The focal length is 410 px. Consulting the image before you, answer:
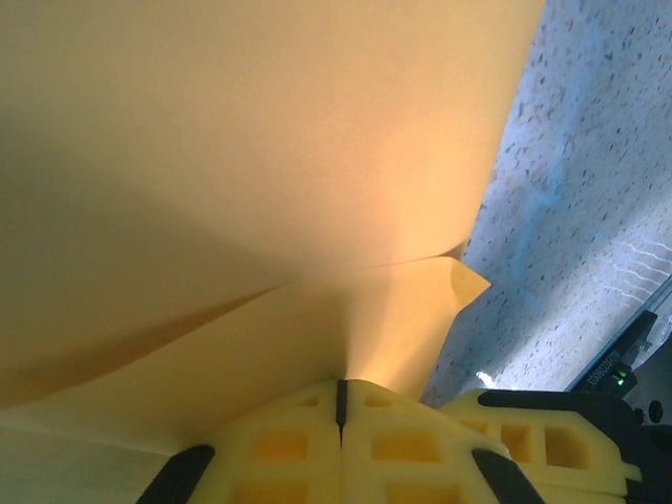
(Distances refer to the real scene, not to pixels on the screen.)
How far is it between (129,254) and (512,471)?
5.9cm

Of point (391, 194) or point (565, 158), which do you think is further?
point (565, 158)

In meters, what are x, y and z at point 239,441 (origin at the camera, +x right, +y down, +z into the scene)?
(-0.015, 0.030, 0.065)

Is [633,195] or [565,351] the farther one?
[565,351]

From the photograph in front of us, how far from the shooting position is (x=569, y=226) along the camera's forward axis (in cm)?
14.9

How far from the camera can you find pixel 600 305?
239 mm

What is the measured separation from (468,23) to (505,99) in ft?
0.076

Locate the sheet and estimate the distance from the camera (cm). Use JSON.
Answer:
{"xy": [264, 158], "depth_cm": 5.6}

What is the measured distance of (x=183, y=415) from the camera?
0.066 m

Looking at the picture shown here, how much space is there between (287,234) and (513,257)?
0.091 m

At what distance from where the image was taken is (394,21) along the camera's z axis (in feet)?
0.197

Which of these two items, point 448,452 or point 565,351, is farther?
point 565,351

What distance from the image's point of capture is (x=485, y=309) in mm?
131

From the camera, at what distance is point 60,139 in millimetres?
41

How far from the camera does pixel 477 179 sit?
0.093 meters

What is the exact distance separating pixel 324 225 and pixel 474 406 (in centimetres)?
8.3

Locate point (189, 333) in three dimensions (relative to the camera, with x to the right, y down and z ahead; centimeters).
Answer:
(-2.2, 1.2, 6.0)

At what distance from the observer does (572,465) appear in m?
0.104
